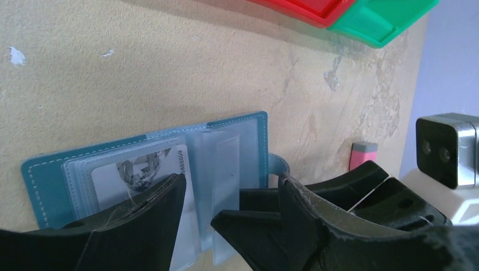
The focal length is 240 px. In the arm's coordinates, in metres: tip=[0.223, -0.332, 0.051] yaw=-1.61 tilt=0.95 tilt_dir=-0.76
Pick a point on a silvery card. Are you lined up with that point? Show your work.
Silvery card: pixel (135, 169)
Spot straight below the gripper: (203, 168)
Gap right in the image ≈ -0.046 m
Gap up in the image ≈ 0.009 m
Image right, in the arm's axes = (cos(yaw), sin(yaw)) = (cos(-1.61), sin(-1.61)) = (-0.039, -0.999)
Image up, in the arm's axes = (-sin(yaw), cos(yaw)) = (0.999, -0.039)
Move = gap right × image right + gap up × image up = -0.046 × (-0.039, -0.999) + 0.009 × (0.999, -0.039) = (0.011, 0.046) m
Goal = tip + move = (0.223, -0.332) + (0.011, 0.046) = (0.234, -0.286) m
Length of the move = √(0.011² + 0.046²) = 0.047 m
Lined up (within 0.02 m)? 0.047 ≥ 0.02, so no
